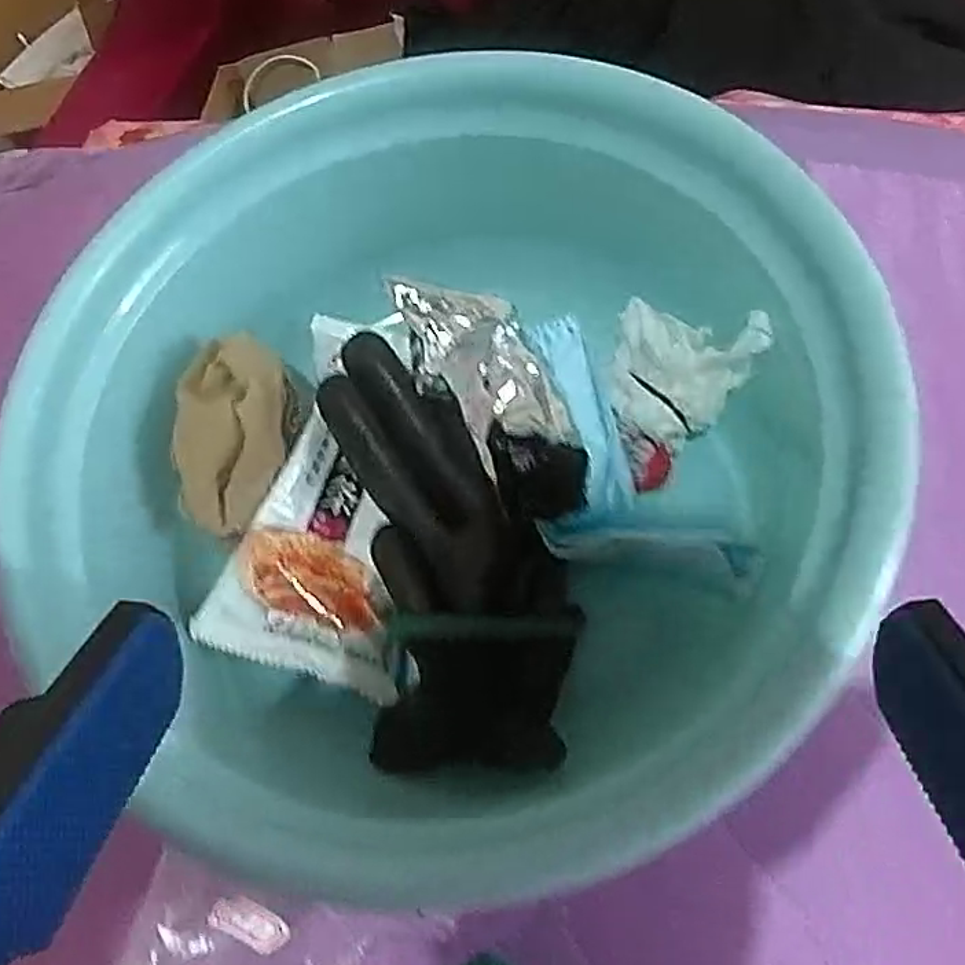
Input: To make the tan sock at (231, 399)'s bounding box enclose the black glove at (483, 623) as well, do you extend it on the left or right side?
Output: right
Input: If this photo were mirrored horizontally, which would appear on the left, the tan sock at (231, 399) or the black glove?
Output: the black glove
